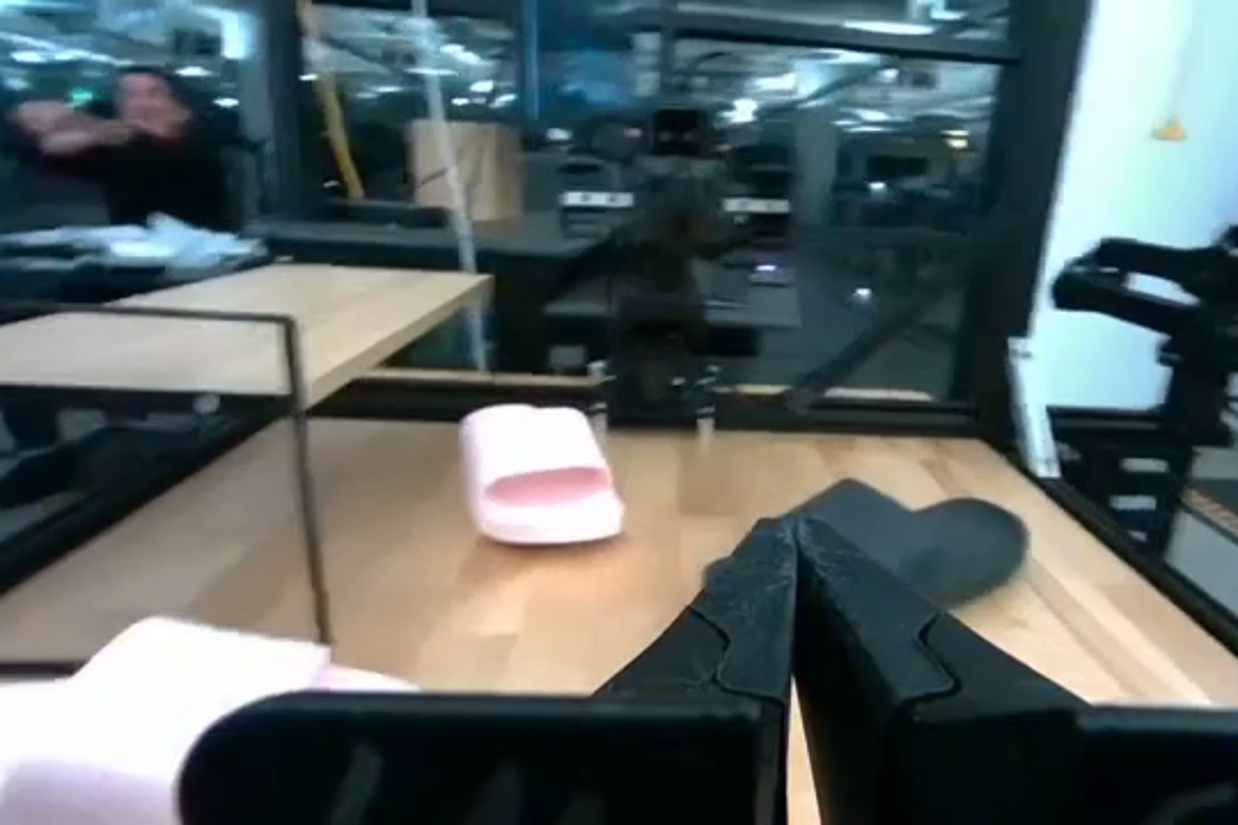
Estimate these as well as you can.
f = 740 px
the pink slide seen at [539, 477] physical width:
10.0 centimetres.
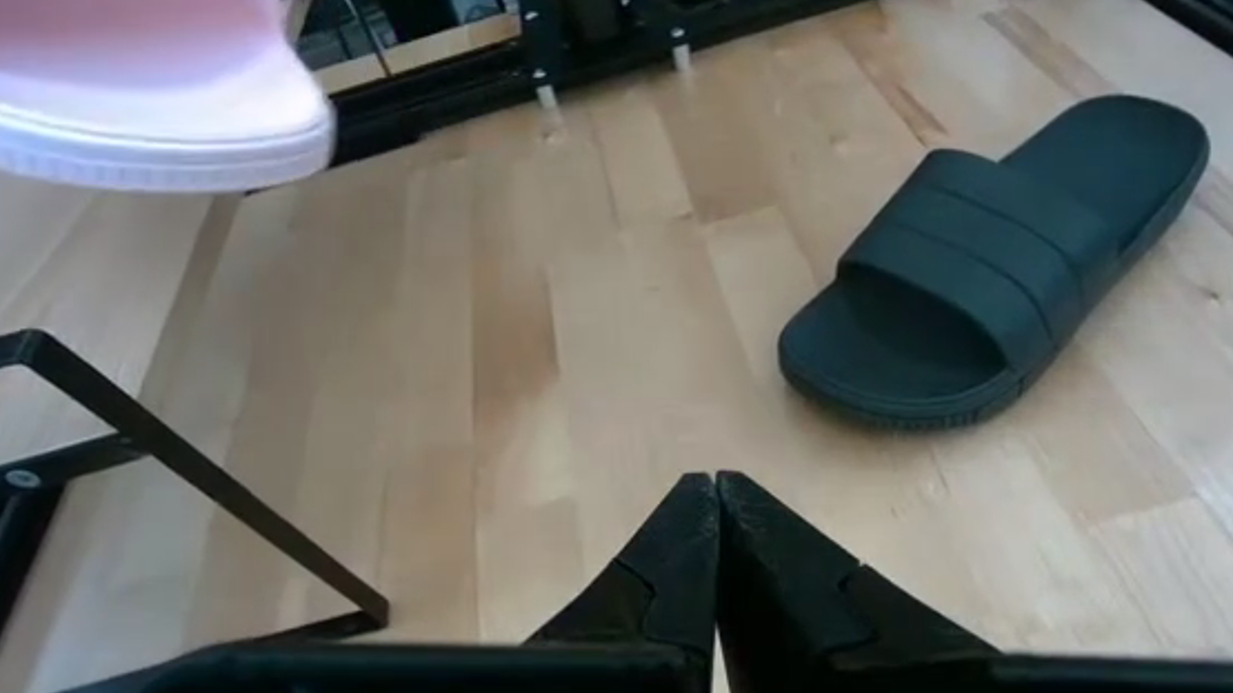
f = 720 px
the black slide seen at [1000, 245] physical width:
9.3 centimetres.
